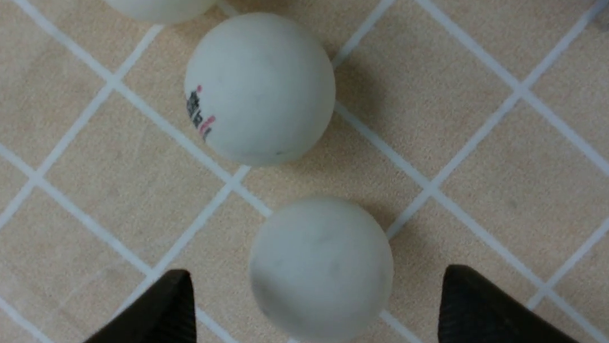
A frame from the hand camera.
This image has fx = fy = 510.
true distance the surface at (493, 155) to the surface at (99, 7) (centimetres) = 12.7
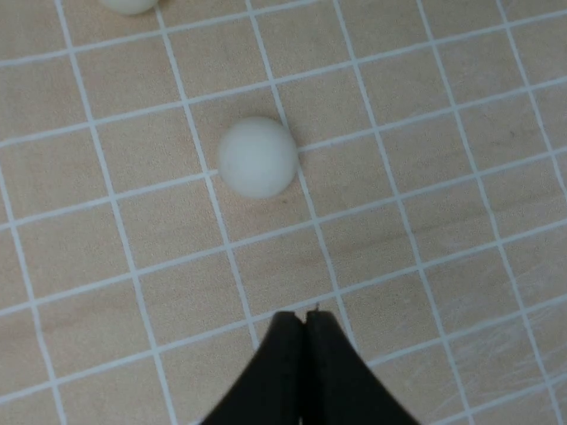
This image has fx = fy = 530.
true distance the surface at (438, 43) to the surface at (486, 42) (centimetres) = 3.0
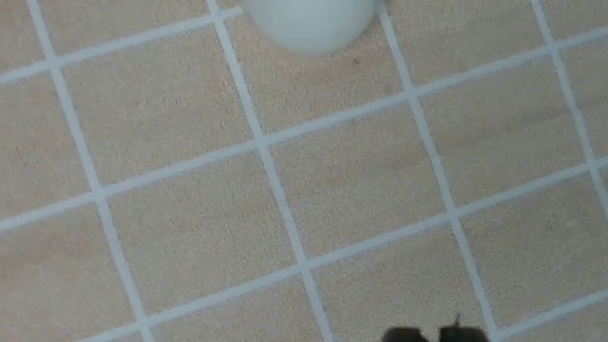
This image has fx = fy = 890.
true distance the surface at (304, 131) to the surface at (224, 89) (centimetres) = 2.6
